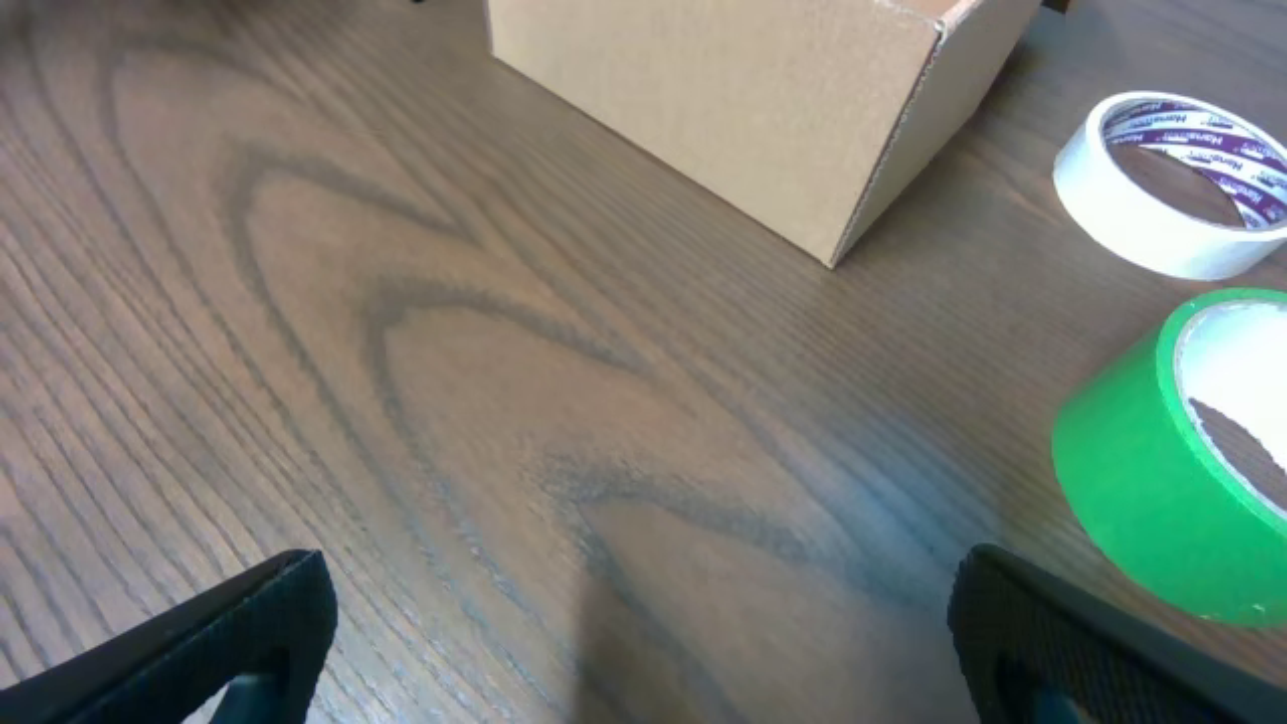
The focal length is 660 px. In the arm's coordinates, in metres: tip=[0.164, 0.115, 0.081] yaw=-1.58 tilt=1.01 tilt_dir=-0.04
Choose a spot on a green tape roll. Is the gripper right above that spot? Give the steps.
Green tape roll: pixel (1181, 519)
Going straight down, the gripper lands at: (617, 685)
Offset right in the image ≈ 0.151 m
Offset up in the image ≈ 0.038 m
Image right, in the arm's axes = (cos(yaw), sin(yaw)) = (cos(-1.58), sin(-1.58)) = (-0.009, -1.000)
Image up, in the arm's axes = (-sin(yaw), cos(yaw)) = (1.000, -0.009)
Move = offset right × image right + offset up × image up = 0.151 × (-0.009, -1.000) + 0.038 × (1.000, -0.009) = (0.037, -0.151) m
Goal = tip + move = (0.164, 0.115) + (0.037, -0.151) = (0.201, -0.036) m
Distance to move = √(0.037² + (-0.151)²) = 0.155 m
Lined up (within 0.02 m)? 0.155 ≥ 0.02, so no
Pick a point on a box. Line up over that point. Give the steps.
Box: pixel (797, 99)
Going straight down, the gripper lands at: (617, 685)
Offset right in the image ≈ 0.053 m
Offset up in the image ≈ 0.168 m
Image right, in the arm's axes = (cos(yaw), sin(yaw)) = (cos(-1.58), sin(-1.58)) = (-0.009, -1.000)
Image up, in the arm's axes = (-sin(yaw), cos(yaw)) = (1.000, -0.009)
Move = offset right × image right + offset up × image up = 0.053 × (-0.009, -1.000) + 0.168 × (1.000, -0.009) = (0.168, -0.055) m
Goal = tip + move = (0.164, 0.115) + (0.168, -0.055) = (0.332, 0.060) m
Distance to move = √(0.168² + (-0.055)²) = 0.177 m
Lined up before the move (within 0.02 m)? 0.177 ≥ 0.02, so no
